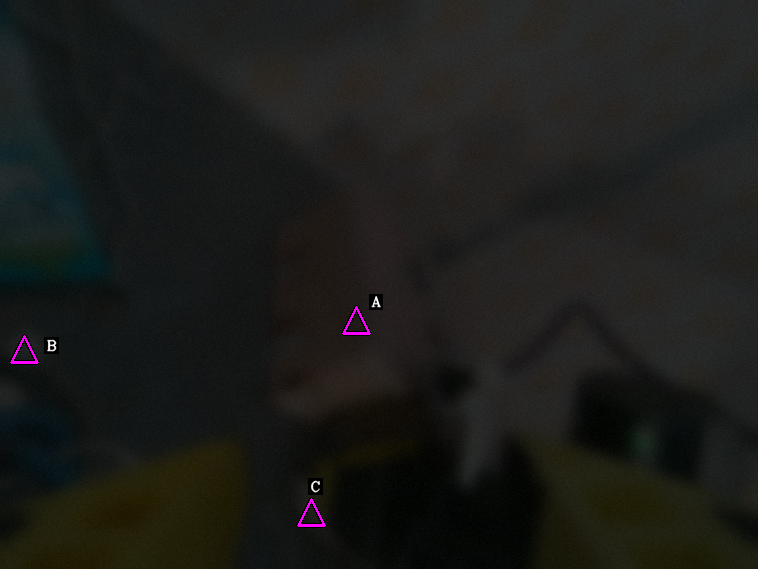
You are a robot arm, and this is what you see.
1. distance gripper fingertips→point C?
23.1 cm
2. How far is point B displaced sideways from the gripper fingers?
left by 14.0 cm
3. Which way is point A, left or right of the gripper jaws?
left
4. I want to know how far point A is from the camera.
30.1 cm
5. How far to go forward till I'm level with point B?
8.2 cm
